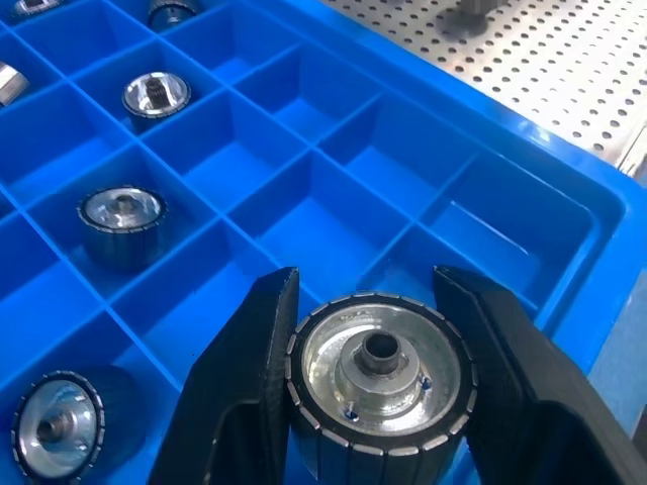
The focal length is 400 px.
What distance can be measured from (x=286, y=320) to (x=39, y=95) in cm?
17.9

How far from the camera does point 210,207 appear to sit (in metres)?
0.16

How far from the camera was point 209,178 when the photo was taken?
0.20 m

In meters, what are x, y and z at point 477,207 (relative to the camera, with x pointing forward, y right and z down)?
(0.195, 0.077, -0.020)

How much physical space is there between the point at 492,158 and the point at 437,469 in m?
0.14

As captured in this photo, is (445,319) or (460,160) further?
(460,160)

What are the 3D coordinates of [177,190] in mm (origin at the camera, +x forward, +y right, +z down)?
(171, -63, -25)

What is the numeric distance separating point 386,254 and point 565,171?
0.08 meters

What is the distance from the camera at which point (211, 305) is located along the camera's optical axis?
0.546ft

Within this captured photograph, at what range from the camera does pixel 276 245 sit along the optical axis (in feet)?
0.60

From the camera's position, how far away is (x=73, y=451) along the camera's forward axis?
0.12 meters

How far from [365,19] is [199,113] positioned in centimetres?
19.8

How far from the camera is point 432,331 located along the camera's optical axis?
0.273 ft

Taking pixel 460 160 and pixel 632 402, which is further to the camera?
pixel 460 160

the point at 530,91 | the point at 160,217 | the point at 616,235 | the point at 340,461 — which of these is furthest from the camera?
the point at 530,91

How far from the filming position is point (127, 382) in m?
0.14

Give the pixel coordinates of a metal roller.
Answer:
(379, 367)

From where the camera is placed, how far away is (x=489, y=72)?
291 millimetres
